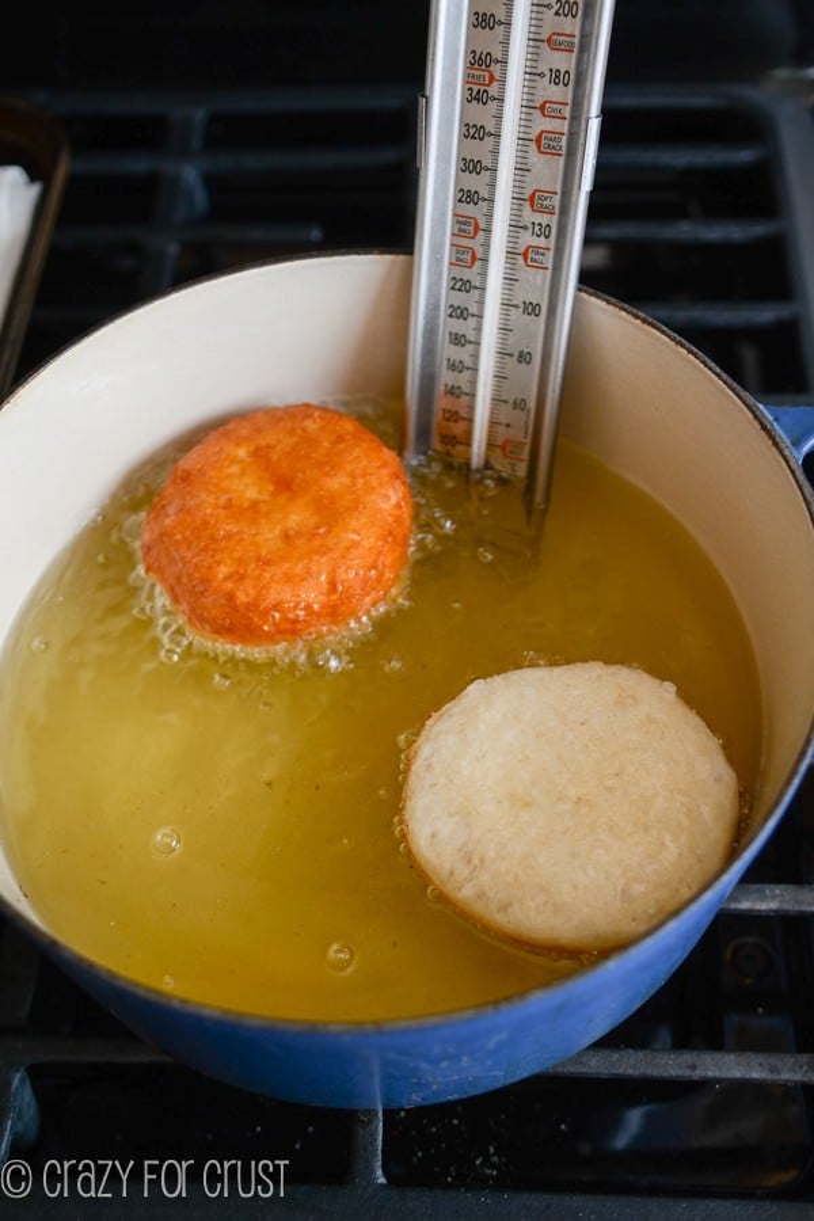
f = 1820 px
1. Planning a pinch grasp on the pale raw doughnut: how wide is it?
0.083 metres.
